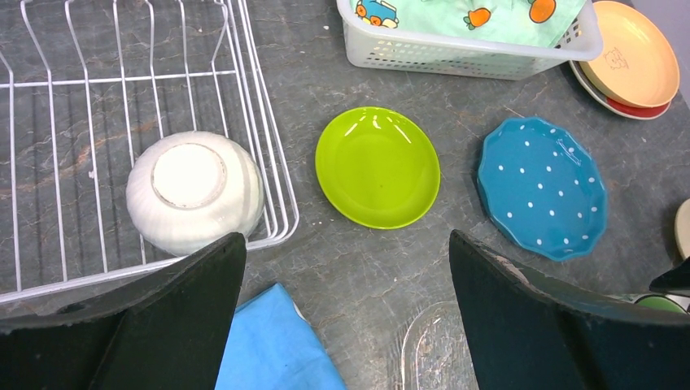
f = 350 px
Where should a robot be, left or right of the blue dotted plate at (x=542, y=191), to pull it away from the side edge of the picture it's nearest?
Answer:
left
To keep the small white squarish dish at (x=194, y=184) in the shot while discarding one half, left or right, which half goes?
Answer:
right
